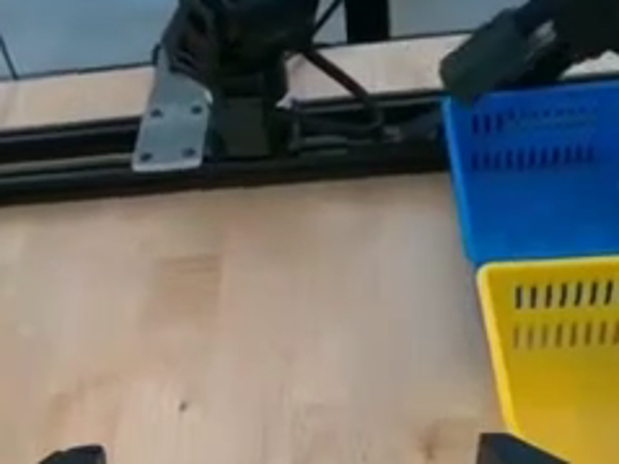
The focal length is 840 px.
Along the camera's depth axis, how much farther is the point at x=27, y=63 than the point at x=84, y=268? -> approx. 79 in
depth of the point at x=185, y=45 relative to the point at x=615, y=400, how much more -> approx. 5 in
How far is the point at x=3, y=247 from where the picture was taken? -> approx. 22 in
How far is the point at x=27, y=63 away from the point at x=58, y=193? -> approx. 84 in
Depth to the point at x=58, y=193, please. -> approx. 23 in
